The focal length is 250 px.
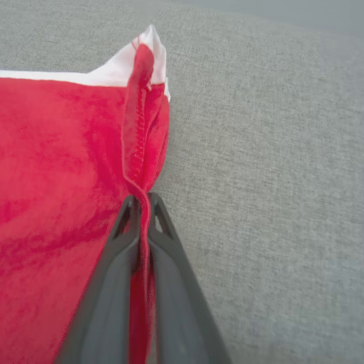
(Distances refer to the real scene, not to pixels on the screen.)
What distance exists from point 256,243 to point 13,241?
4.65 inches

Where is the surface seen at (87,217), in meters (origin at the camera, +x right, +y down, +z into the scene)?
(-0.045, 0.018, 0.115)

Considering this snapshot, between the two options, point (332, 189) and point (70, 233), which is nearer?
point (70, 233)

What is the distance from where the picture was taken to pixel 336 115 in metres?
0.194

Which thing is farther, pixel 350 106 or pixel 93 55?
pixel 350 106

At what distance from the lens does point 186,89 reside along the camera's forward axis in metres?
0.174

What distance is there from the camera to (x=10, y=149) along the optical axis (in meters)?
0.119

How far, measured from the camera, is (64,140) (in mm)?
127

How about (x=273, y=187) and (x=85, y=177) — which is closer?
(x=85, y=177)

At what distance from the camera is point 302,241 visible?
0.143 meters

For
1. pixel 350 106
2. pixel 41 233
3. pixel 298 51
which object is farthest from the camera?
pixel 298 51

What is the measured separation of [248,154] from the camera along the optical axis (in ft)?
0.524

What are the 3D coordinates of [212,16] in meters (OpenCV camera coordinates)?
(0.027, -0.149, 0.229)

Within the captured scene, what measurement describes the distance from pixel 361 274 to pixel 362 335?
0.095 feet

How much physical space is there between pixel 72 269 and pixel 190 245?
0.057 m

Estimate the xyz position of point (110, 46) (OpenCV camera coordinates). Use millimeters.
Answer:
(-53, -103, 181)

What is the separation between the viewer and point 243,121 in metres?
0.171

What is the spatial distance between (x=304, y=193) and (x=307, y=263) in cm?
3.9

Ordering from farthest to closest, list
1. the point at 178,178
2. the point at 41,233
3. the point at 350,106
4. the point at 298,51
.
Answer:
the point at 298,51, the point at 350,106, the point at 178,178, the point at 41,233

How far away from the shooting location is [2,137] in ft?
0.394

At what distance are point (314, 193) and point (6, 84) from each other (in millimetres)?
199

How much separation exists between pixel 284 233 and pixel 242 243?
0.98 inches

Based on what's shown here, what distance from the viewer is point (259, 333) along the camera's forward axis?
0.119 metres
